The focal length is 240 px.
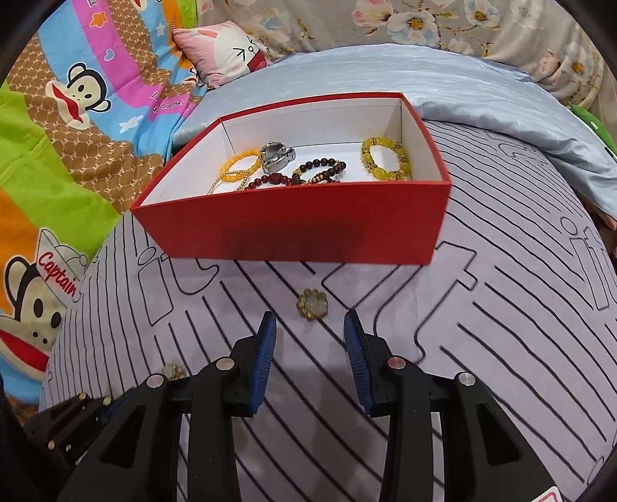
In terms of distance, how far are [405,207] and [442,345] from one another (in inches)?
3.13

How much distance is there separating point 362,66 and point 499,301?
2.130 ft

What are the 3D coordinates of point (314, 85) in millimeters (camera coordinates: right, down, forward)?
(10, -331, 367)

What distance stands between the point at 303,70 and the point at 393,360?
0.72m

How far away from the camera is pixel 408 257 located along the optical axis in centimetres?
14.3

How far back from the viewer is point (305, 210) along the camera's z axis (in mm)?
126

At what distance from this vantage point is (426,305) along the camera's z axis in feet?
0.43

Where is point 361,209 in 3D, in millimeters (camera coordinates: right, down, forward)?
(26, -26, 118)

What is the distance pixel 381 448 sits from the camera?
0.09m

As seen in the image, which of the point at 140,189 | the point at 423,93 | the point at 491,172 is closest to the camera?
the point at 491,172

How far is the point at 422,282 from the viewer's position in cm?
14.1

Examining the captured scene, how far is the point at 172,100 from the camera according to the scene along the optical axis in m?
0.47

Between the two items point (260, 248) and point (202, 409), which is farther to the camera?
point (260, 248)

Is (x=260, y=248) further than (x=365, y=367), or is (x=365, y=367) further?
(x=260, y=248)

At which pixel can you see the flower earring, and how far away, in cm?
(312, 303), 14.1 cm

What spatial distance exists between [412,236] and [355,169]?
0.12 metres

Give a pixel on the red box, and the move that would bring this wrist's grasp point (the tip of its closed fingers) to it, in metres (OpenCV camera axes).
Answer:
(292, 235), offset (-0.011, -0.052, 0.016)

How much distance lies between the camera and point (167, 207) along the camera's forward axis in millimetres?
141

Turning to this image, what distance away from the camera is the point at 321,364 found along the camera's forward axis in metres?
0.12
